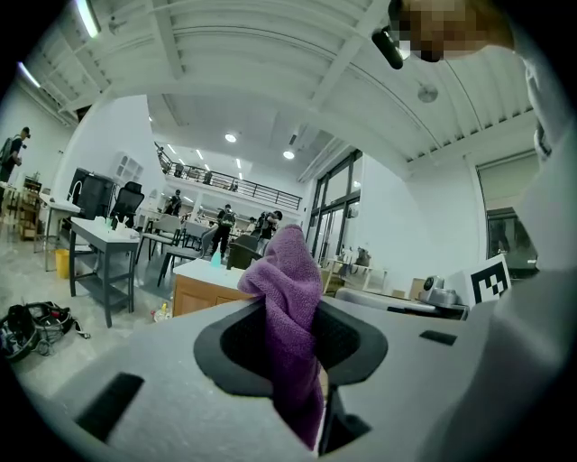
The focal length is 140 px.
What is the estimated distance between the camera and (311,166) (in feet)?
19.39

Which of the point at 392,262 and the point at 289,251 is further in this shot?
the point at 392,262

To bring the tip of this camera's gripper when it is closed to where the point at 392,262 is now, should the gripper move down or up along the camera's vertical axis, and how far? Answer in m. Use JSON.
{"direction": "down", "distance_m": 0.509}

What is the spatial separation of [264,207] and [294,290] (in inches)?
266.30

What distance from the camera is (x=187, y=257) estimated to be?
119.9cm

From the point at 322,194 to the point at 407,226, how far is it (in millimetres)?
4269

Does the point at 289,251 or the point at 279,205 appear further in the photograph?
the point at 279,205

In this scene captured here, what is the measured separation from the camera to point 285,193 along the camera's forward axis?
7.04 m

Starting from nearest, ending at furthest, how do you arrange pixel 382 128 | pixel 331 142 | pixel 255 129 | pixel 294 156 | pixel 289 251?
1. pixel 289 251
2. pixel 382 128
3. pixel 331 142
4. pixel 255 129
5. pixel 294 156

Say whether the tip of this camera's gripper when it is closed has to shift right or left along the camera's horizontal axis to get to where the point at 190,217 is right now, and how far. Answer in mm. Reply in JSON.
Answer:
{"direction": "left", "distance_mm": 4547}

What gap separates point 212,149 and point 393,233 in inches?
331.63

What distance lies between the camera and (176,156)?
597.4 centimetres

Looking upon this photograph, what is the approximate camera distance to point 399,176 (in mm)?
1909

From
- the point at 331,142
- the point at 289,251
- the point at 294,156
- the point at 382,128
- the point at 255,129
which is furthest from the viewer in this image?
the point at 294,156

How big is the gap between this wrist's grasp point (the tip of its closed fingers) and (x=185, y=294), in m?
0.93

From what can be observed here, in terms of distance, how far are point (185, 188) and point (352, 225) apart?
23.737 feet

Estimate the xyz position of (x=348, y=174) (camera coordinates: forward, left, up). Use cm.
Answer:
(419.8, -201.7, 183.8)

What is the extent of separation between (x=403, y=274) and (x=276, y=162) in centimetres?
711.4

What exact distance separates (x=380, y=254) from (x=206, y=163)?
8.69 m

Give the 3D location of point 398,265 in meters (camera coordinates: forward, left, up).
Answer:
(1.834, -1.786, -0.602)

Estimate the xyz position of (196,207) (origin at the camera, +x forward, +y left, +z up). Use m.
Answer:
(5.635, 4.288, 0.985)

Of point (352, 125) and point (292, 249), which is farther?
point (352, 125)

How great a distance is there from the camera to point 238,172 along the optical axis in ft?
22.74

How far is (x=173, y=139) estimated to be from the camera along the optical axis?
5156mm

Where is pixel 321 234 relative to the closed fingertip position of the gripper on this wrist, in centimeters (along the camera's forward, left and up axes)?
(502.8, -125.1, -14.5)

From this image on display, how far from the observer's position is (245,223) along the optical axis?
6946 millimetres

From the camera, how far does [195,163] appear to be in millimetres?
6333
